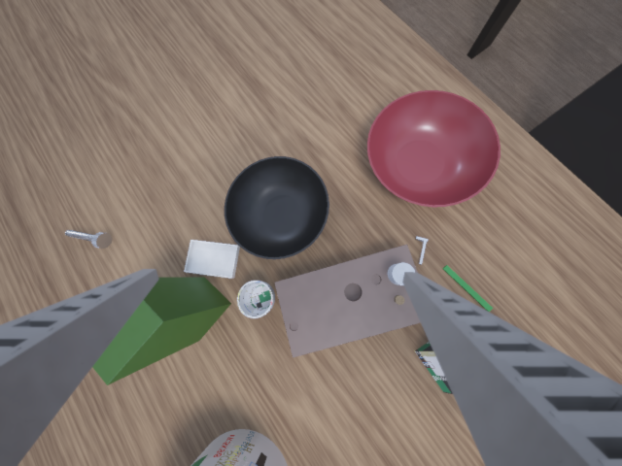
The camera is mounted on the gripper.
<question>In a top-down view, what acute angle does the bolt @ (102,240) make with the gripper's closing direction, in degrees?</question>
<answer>11</answer>
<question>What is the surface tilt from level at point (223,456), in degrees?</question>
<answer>86</answer>
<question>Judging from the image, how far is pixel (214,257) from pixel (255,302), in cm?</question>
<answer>10</answer>
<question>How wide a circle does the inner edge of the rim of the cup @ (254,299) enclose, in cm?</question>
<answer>5</answer>
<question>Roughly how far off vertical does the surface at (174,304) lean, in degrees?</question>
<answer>0</answer>
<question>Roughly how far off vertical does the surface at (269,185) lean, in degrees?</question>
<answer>53</answer>
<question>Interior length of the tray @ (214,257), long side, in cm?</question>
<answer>8</answer>
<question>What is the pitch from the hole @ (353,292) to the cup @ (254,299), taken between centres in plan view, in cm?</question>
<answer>14</answer>
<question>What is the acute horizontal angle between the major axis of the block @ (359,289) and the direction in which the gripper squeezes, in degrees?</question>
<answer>16</answer>
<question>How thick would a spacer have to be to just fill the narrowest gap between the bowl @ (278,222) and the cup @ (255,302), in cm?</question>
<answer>4</answer>
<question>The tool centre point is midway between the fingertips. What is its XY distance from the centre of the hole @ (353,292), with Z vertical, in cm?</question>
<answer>5</answer>
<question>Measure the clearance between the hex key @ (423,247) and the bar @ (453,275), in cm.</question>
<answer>3</answer>
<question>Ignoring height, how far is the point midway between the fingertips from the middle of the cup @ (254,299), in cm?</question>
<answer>10</answer>
